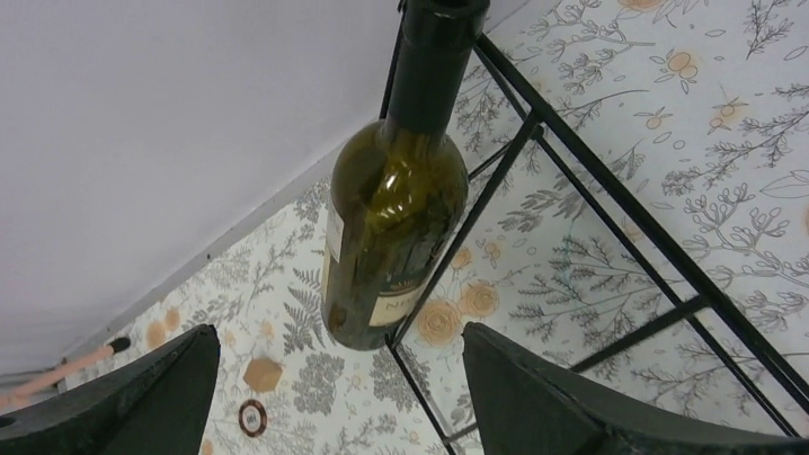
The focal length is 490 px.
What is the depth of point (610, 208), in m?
0.344
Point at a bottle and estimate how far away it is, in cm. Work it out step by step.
Location: (390, 225)
Endpoints: (336, 165), (468, 180)
Apparent size = √((468 - 336)² + (180 - 165)²) = 133 px
Actual size ≈ 6.9 cm
Depth = focal length × actual size / apparent size = 490 × 6.9 / 133 = 25.4 cm
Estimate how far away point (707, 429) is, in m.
0.070
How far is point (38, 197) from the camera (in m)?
0.398
